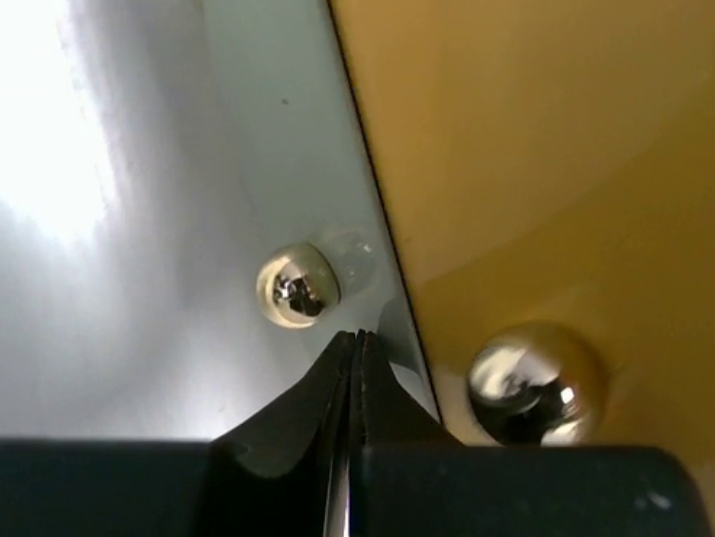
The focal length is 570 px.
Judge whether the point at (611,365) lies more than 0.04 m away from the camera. Yes.
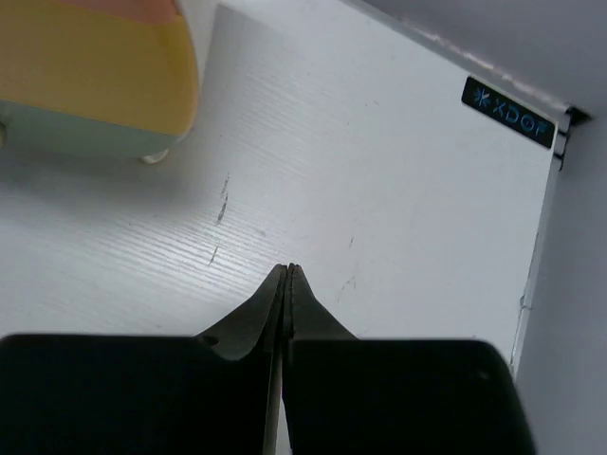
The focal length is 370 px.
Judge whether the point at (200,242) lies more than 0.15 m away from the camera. Yes.
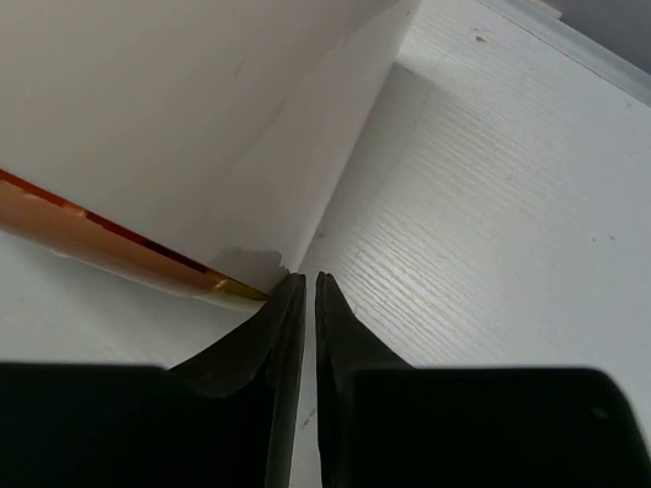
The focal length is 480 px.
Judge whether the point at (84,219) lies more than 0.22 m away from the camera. No.
